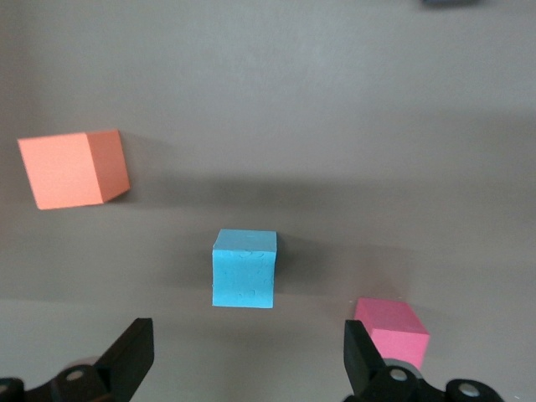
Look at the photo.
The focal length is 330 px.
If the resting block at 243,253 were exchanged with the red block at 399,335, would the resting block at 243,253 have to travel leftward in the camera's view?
No.

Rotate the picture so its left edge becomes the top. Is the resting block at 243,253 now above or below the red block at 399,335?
Above.

